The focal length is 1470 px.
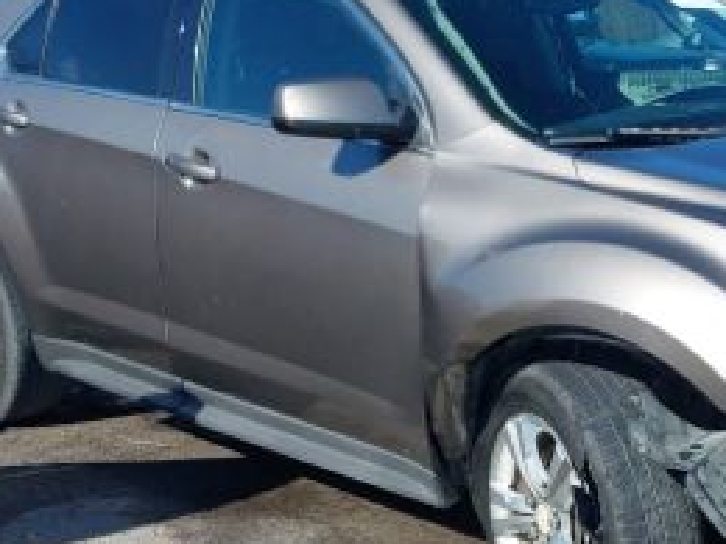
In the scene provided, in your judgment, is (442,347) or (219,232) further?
(219,232)

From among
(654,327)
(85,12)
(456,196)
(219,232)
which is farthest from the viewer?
(85,12)

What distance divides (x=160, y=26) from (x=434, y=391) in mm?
1677

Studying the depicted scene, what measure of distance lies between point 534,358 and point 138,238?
1.61 meters

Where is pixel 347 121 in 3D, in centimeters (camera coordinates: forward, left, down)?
(367, 4, -37)

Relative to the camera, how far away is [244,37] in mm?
4433

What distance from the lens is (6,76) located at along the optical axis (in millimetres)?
5362

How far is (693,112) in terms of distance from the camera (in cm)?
384

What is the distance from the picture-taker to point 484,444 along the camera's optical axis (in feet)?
12.0

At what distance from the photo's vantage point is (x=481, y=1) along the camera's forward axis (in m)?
4.10

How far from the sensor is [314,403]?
13.5 ft

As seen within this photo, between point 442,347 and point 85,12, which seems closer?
point 442,347

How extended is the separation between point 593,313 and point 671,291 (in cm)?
21

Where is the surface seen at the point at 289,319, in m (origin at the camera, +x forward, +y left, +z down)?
(4.12, 0.20, 0.13)

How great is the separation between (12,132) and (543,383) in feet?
8.35

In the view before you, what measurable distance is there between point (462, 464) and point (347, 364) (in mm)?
418

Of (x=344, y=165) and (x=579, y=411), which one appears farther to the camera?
(x=344, y=165)

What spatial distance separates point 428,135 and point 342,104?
0.24m

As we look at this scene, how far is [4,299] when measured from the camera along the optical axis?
5.39 metres

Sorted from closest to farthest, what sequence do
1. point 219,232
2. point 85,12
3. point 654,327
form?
point 654,327, point 219,232, point 85,12

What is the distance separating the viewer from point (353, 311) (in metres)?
3.91

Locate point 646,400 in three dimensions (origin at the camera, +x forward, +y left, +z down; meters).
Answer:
(3.29, -0.64, 0.29)

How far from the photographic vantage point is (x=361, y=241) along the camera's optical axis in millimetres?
3855
